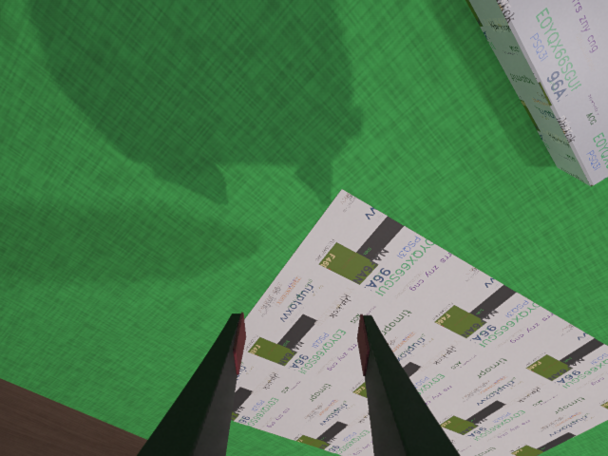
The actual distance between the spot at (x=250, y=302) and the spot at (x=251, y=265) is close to 3 cm.
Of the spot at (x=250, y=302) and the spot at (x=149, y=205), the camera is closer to the spot at (x=149, y=205).
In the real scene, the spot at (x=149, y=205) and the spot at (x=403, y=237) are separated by 13 cm, point to point.
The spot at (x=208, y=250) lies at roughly 18 cm from the camera.
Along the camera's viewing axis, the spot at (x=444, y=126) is 15 cm out.
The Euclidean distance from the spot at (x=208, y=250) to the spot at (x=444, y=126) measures 13 cm.
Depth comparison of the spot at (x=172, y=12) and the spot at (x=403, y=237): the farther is the spot at (x=403, y=237).
